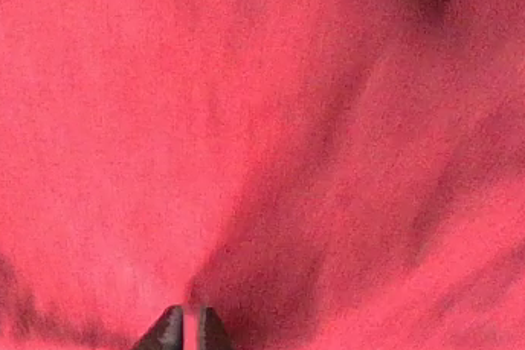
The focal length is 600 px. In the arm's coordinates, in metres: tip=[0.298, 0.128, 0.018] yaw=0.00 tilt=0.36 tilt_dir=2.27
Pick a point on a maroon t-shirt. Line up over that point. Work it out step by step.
Maroon t-shirt: pixel (170, 64)
Where the gripper would land: (197, 303)
Error right in the picture: about -0.004 m
Error up in the picture: about 0.062 m
Picture right, in the arm's axes = (cos(yaw), sin(yaw)) = (cos(0.00), sin(0.00)) = (1.000, 0.000)
Picture up, in the arm's axes = (-sin(yaw), cos(yaw)) = (0.000, 1.000)
Move = error right * picture right + error up * picture up = -0.004 * (1.000, 0.000) + 0.062 * (0.000, 1.000) = (-0.004, 0.062) m
Goal = tip + move = (0.298, 0.128) + (-0.004, 0.062) = (0.294, 0.190) m
Distance to move = sqrt((-0.004)^2 + 0.062^2) = 0.062 m
Lined up before moving (within 0.02 m)? 0.062 >= 0.02, so no
